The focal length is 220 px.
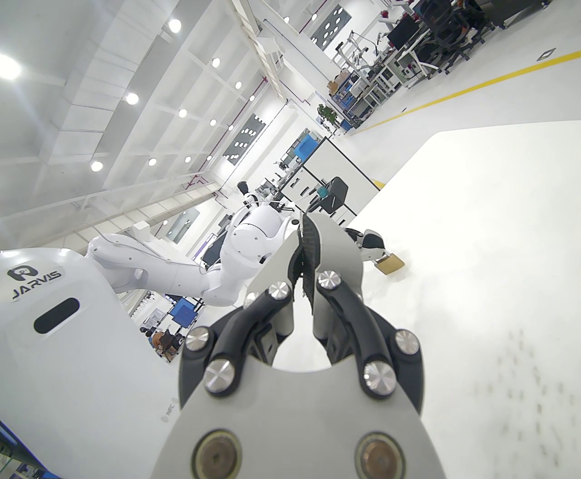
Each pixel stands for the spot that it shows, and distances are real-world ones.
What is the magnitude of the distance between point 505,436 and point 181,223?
6451 millimetres

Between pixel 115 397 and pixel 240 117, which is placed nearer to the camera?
pixel 115 397

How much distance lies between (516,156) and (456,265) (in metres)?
0.218

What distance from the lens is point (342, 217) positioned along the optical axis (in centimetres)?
234.5

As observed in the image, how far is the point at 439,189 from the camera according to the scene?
0.457 m

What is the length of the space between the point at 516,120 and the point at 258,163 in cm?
529.8

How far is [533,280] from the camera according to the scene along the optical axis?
0.212 m

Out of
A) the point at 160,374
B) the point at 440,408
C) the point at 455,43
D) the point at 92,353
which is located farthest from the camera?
the point at 455,43

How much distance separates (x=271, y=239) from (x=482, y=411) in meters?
0.345

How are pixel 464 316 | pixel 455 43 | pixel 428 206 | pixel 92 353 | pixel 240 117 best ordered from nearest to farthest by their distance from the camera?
pixel 464 316, pixel 92 353, pixel 428 206, pixel 455 43, pixel 240 117

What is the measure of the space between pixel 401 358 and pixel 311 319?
1.657ft

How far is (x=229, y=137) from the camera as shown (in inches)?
237.23

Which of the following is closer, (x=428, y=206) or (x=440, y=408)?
(x=440, y=408)

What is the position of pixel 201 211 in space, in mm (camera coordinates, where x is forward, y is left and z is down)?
(5725, 2479, -437)

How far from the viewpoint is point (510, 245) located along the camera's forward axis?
0.845ft

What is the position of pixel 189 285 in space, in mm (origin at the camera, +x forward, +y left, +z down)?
(561, 277, 154)

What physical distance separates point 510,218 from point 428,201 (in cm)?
18.8

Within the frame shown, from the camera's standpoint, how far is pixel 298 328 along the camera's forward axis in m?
0.561

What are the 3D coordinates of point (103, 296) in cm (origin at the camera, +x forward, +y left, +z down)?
(36.3, 34.5, 12.5)

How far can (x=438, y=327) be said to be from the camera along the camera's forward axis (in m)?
0.268

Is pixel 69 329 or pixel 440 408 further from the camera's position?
pixel 69 329

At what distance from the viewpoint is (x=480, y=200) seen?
34.5cm

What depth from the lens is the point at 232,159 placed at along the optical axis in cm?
602.1
